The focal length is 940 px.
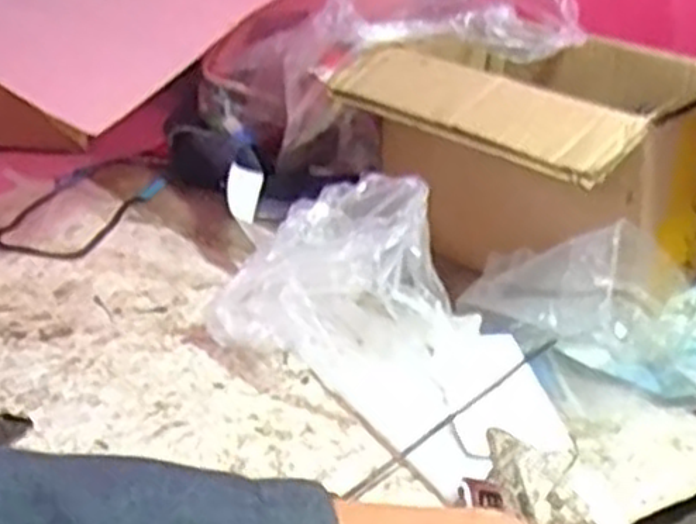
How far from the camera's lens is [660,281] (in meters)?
0.569

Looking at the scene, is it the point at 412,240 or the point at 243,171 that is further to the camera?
the point at 243,171

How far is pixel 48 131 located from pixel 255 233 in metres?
0.303

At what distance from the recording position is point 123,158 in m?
0.815

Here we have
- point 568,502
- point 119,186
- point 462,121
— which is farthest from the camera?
point 119,186

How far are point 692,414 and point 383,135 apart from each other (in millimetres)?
302

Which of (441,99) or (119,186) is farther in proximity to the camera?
(119,186)

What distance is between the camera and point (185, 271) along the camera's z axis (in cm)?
64.2

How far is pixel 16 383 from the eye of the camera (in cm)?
50.7

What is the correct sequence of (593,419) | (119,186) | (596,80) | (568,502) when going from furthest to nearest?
(119,186)
(596,80)
(593,419)
(568,502)

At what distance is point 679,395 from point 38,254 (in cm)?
43.0

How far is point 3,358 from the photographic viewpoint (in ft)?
1.722

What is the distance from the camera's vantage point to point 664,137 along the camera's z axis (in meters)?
0.531

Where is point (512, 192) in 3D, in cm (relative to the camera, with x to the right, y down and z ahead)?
(12.9, -5.5, 74.1)

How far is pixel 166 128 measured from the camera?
2.689 ft

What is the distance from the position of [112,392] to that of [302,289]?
11.8 centimetres

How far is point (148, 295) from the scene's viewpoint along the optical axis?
614 mm

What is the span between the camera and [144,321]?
1.899 ft

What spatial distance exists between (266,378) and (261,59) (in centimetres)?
31.4

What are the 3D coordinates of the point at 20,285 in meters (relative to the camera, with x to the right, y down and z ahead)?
(-0.215, 0.015, 0.611)

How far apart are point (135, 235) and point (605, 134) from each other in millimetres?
352

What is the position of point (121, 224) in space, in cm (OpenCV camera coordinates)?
(-17.2, -2.8, 71.0)
